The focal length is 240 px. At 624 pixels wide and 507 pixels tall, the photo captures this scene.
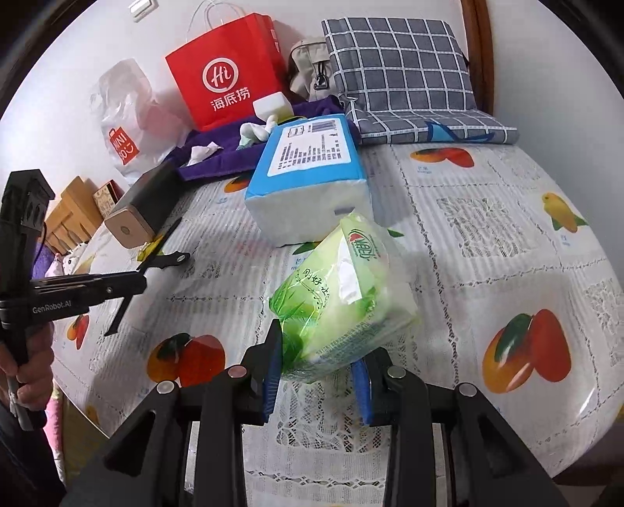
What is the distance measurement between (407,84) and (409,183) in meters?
0.265

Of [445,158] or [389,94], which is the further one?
[389,94]

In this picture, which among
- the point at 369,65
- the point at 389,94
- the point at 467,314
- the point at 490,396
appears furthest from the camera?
the point at 389,94

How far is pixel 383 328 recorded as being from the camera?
2.78 inches

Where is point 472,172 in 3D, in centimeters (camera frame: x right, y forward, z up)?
(17.8, 21.9, 10.6)

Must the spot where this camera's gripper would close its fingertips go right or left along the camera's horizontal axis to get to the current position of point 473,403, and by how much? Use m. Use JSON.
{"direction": "right", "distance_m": 0.047}

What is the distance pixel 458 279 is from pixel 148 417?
0.181 metres

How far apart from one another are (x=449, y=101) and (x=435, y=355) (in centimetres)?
44.8

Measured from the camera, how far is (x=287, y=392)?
0.127 meters

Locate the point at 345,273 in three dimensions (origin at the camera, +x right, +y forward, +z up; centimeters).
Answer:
(1.0, 8.1, -0.3)

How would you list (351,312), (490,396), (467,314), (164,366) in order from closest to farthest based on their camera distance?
(351,312) → (490,396) → (467,314) → (164,366)

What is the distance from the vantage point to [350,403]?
0.115 metres

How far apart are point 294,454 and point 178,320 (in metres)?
0.143

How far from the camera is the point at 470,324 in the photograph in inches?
4.88

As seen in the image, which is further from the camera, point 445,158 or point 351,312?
point 445,158

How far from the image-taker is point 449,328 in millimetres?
127

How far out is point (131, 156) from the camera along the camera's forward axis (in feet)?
1.356

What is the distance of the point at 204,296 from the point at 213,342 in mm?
46

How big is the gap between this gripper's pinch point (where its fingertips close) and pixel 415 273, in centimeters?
7.9

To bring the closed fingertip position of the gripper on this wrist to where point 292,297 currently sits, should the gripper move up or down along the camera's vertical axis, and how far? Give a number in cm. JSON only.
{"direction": "up", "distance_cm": 2.2}

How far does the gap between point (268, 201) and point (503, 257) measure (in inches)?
7.25

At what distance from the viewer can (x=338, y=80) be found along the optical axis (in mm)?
320

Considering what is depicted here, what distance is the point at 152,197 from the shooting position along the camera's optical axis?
0.271 meters

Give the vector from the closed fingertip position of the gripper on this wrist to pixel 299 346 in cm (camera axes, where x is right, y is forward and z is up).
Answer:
(-0.8, -3.6, 0.4)

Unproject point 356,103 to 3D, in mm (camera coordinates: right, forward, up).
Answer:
(69, 345, 280)

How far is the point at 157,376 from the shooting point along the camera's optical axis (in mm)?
148
